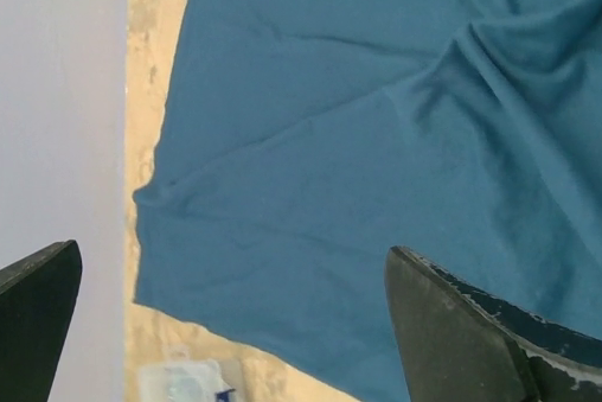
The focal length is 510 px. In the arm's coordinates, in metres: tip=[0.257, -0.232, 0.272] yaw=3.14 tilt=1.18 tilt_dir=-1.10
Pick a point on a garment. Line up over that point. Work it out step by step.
Garment: at (461, 87)
Going straight down, the gripper lands at: (541, 246)
Error right in the picture ≈ -0.027 m
Error up in the picture ≈ 0.099 m
Picture right, in the arm's axes = (cos(yaw), sin(yaw)) = (cos(3.14), sin(3.14)) = (-1.000, 0.002)
Picture up, in the arm's axes = (-sin(yaw), cos(yaw)) = (-0.002, -1.000)
Move = error right · picture right + error up · picture up = -0.027 · (-1.000, 0.002) + 0.099 · (-0.002, -1.000) = (0.027, -0.099) m
Goal = tip + move = (0.257, -0.232) + (0.027, -0.099) = (0.284, -0.331) m
Distance to move = √(0.027² + (-0.099)²) = 0.103 m
Lined up already (within 0.02 m)? 0.103 ≥ 0.02, so no
